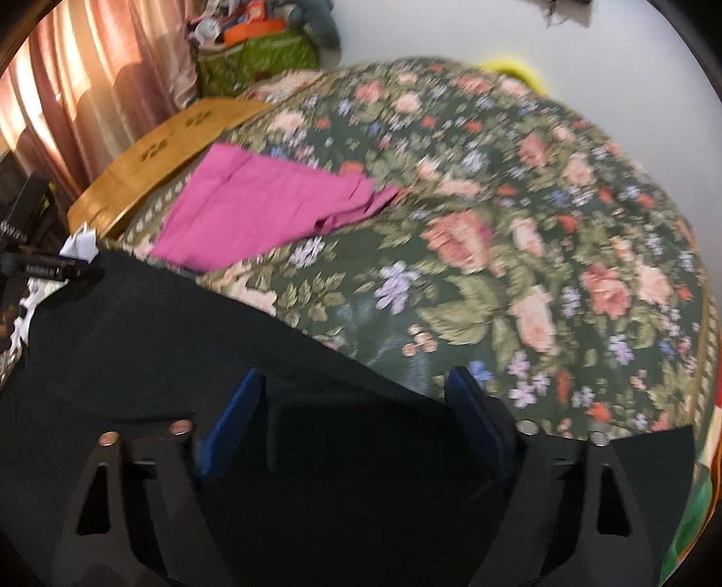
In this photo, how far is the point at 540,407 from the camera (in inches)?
4.84

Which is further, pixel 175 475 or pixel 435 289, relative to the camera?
pixel 435 289

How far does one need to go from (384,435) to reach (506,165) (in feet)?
1.146

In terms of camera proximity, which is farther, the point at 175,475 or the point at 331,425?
the point at 331,425

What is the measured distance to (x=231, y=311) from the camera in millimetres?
147

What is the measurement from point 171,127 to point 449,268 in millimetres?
749

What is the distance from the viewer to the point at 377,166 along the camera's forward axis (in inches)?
12.95

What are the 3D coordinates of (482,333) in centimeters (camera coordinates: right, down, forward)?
(6.9, 1.8, 13.5)

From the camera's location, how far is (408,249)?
159 mm

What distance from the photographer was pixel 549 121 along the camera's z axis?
28.2 cm

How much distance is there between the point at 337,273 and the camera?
15.5 cm

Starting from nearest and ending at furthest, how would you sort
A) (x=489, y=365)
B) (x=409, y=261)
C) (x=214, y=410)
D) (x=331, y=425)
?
(x=214, y=410) → (x=331, y=425) → (x=489, y=365) → (x=409, y=261)

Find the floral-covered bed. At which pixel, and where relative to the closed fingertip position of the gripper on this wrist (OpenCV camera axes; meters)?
(496, 226), offset (0.103, -0.089, 0.049)

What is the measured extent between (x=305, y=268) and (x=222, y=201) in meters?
0.190

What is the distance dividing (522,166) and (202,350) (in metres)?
0.394

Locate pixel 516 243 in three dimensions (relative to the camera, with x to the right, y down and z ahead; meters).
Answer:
(0.120, -0.041, 0.176)

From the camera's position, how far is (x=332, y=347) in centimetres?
13.9

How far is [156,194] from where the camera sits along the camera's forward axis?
30.1 cm
